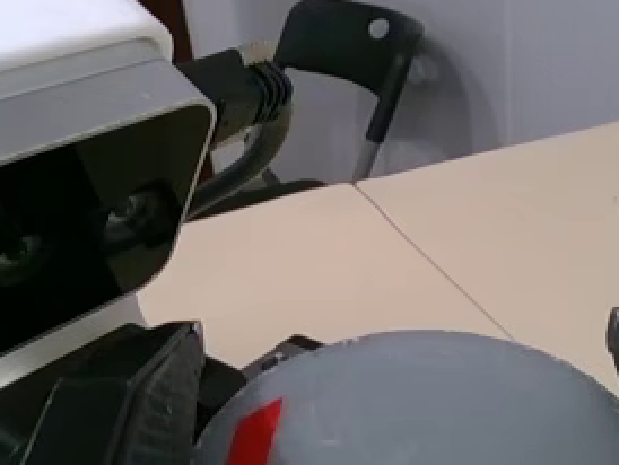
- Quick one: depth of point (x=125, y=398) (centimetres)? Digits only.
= 7.4
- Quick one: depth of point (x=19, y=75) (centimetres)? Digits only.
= 11.5
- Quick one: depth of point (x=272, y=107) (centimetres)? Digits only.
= 15.4
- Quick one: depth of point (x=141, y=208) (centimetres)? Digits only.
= 13.3
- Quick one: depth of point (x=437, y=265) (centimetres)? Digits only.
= 57.8
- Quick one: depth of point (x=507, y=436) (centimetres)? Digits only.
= 8.8
